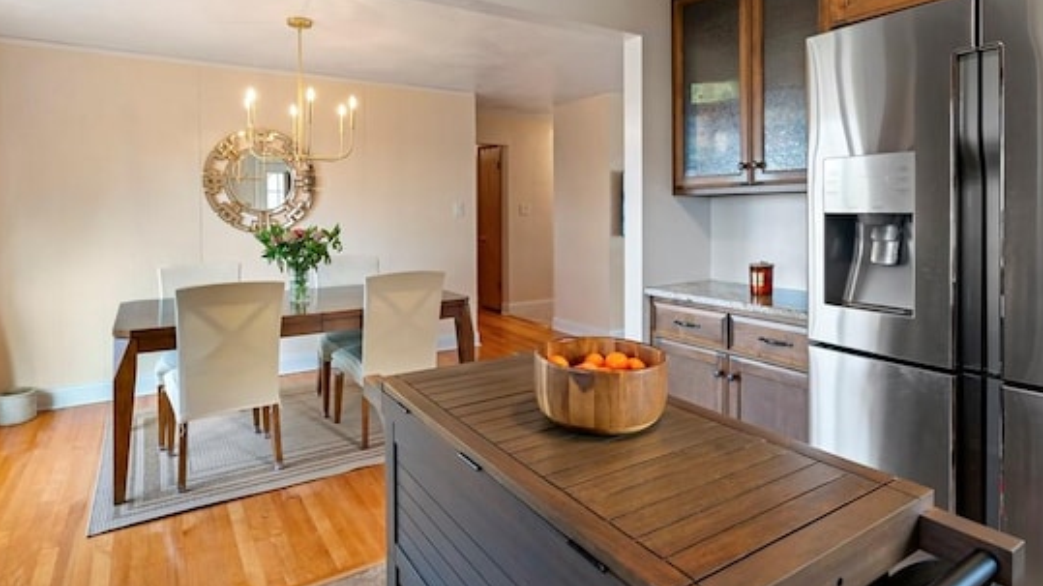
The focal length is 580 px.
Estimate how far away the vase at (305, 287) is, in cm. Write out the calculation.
Edges: (301, 269), (301, 311)
Physical size ~ 24.5 cm
Size in pixels = 311 - 269 = 42 px
Depth = focal length * physical size / size in pixels = 580 * 24.5 / 42 = 338.3 cm
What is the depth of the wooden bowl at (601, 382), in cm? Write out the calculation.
Edges: (533, 386), (668, 386)
Physical size ~ 24.0 cm
Size in pixels = 668 - 533 = 135 px
Depth = focal length * physical size / size in pixels = 580 * 24.0 / 135 = 103.1 cm
